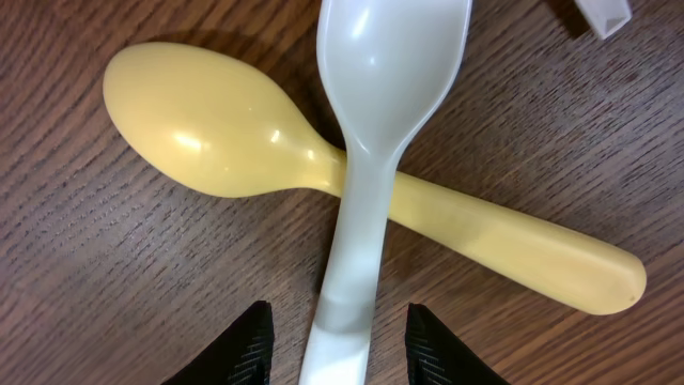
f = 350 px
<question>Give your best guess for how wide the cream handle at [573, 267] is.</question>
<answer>1.8 centimeters</answer>
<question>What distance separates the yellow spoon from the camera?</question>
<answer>8.1 centimeters</answer>
